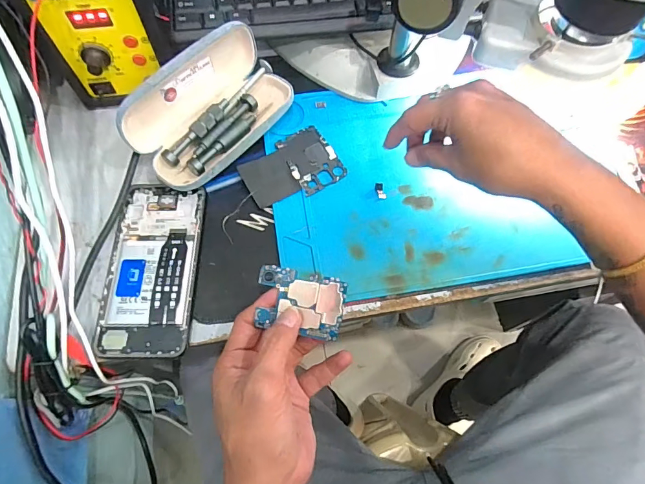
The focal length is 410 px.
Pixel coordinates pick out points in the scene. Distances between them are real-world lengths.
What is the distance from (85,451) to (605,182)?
516 mm

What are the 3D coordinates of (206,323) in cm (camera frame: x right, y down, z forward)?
(-9.9, 6.9, 34.6)

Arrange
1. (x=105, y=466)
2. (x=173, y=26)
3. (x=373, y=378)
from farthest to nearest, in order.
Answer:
1. (x=373, y=378)
2. (x=105, y=466)
3. (x=173, y=26)

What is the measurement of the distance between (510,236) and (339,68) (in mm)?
245

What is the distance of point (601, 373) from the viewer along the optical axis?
0.507 metres

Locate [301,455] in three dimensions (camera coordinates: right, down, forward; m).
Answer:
(-0.014, 0.147, 0.280)

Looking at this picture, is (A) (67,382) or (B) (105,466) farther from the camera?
(B) (105,466)

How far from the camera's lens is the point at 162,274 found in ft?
1.148

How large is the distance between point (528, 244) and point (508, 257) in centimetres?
2.2

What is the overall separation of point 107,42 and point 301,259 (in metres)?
0.264

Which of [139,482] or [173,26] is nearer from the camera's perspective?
[173,26]

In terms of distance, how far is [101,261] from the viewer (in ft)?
1.196

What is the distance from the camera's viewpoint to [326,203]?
390mm

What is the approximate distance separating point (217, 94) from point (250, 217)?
0.137 m

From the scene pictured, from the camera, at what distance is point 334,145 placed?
1.356ft

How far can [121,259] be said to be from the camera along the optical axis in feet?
1.179

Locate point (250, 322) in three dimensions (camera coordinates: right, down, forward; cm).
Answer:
(-5.5, 6.1, 30.8)

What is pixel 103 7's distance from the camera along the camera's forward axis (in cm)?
34.0

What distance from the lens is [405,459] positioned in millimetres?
557

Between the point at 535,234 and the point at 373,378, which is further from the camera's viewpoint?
the point at 373,378

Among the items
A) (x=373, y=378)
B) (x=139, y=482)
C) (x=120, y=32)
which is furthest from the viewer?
(x=373, y=378)

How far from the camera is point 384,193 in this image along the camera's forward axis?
39.2 cm

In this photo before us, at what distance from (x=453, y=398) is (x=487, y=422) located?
32.6 cm
